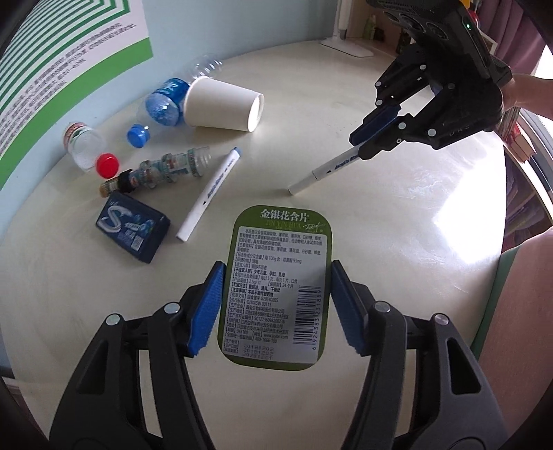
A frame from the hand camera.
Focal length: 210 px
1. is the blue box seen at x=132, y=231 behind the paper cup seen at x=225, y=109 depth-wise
No
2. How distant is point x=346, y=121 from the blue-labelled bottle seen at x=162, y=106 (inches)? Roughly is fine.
11 in
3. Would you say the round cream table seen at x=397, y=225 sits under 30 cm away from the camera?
Yes
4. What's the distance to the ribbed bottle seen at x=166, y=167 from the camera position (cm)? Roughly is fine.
It's about 20 cm away.
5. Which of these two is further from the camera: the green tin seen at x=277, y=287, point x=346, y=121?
Point x=346, y=121 is further away.
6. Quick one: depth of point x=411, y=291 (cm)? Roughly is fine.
Close to 17 cm.
